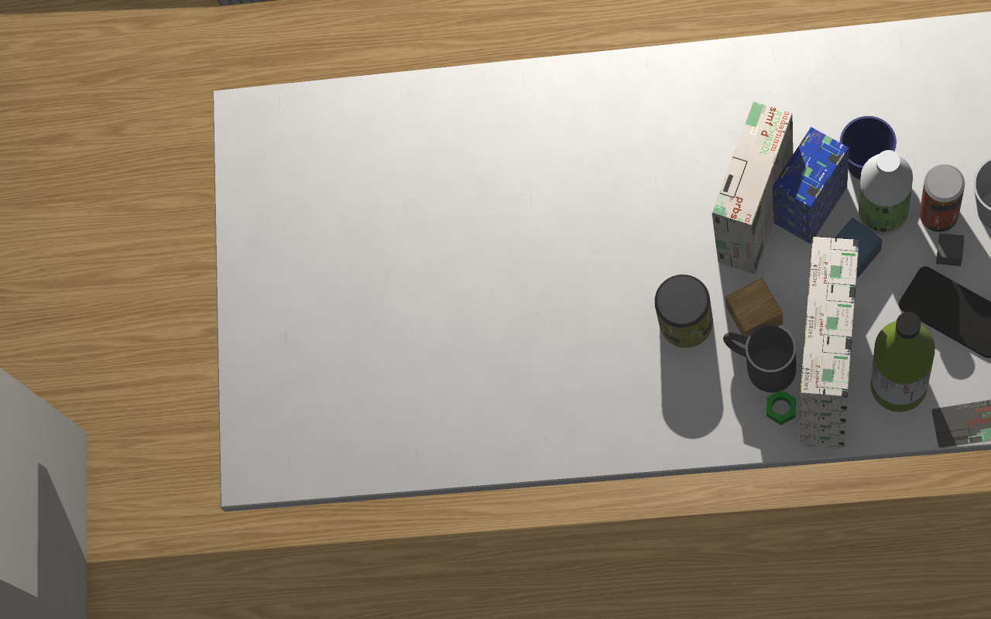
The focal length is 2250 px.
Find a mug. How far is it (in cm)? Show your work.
Pixel: (767, 356)
Edges: (753, 331), (789, 384)
Apparent size = √((789 − 753)² + (384 − 331)²) = 64 px
True size ≈ 8.9 cm
Distance from the camera = focal length × true size ÷ apparent size = 2250 × 8.9 ÷ 64 = 312.9 cm
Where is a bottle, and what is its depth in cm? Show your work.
Pixel: (885, 193)
Edges: (860, 189), (910, 195)
Apparent size = √((910 − 860)² + (195 − 189)²) = 50 px
True size ≈ 6.5 cm
Distance from the camera = focal length × true size ÷ apparent size = 2250 × 6.5 ÷ 50 = 292.5 cm
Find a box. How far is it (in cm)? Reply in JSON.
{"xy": [810, 185], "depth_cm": 297.1}
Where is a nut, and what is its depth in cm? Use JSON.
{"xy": [782, 397], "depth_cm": 303.9}
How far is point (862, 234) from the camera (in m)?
3.05
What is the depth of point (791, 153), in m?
3.07
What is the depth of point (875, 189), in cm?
296.0
